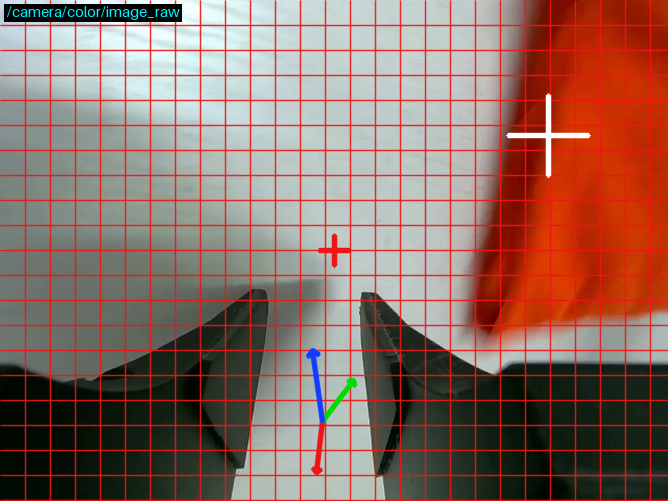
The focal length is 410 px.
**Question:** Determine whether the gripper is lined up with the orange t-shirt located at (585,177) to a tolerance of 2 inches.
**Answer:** No

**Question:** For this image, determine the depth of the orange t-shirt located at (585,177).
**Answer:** 8.2 inches

